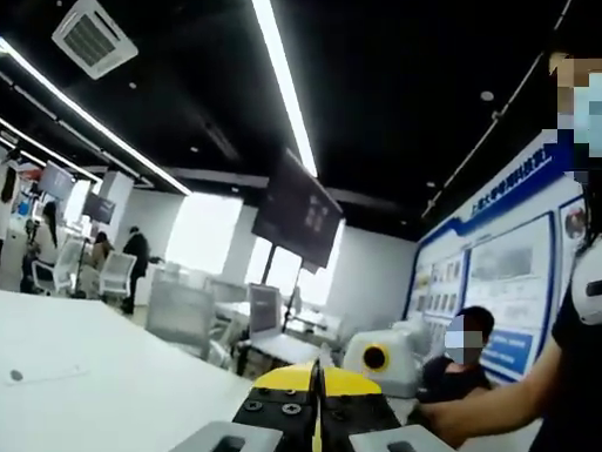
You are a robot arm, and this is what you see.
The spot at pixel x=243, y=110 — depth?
2.548 meters.
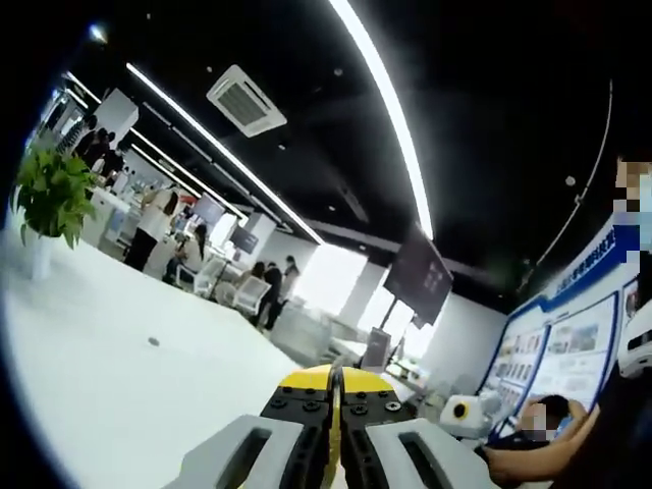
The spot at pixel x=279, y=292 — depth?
3.711 meters.
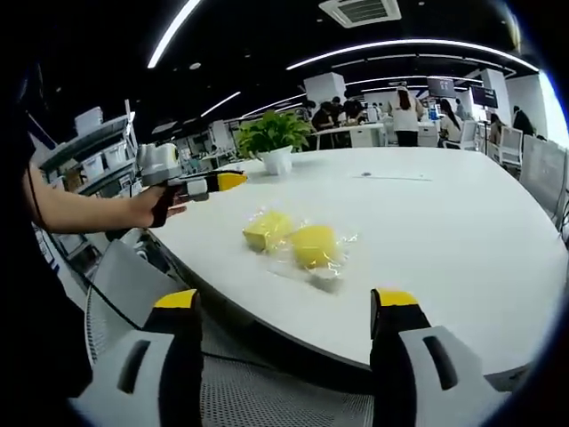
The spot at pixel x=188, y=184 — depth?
0.268 meters.
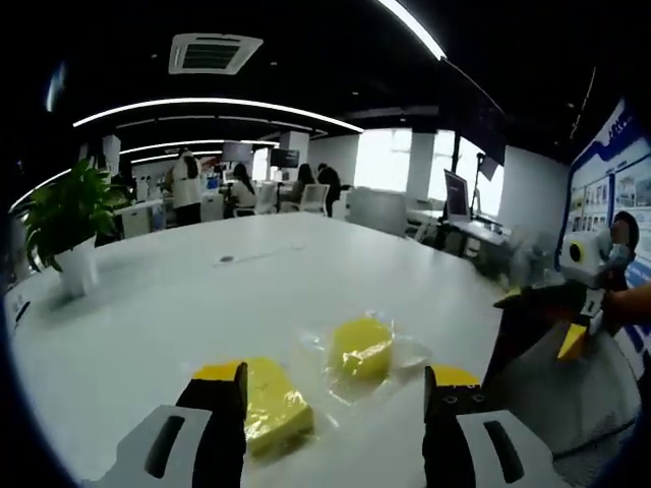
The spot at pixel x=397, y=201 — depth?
1.569 meters.
